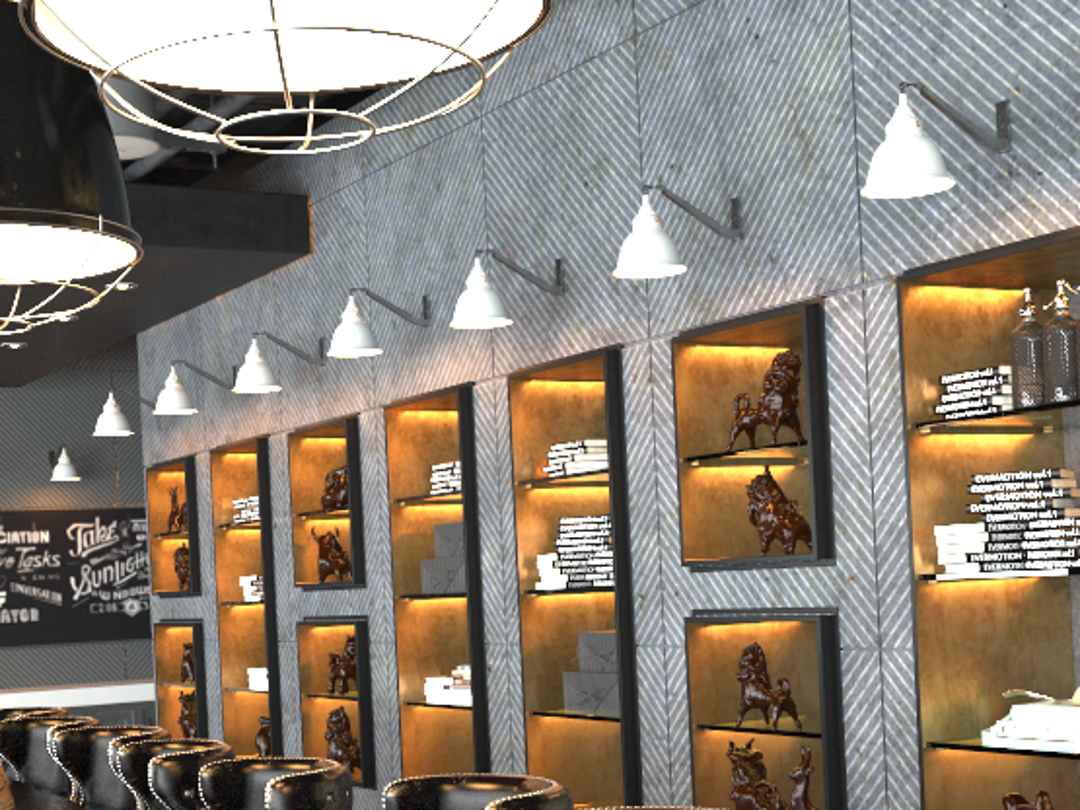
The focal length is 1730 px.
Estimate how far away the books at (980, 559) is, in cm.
500.6
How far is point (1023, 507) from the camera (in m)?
4.908
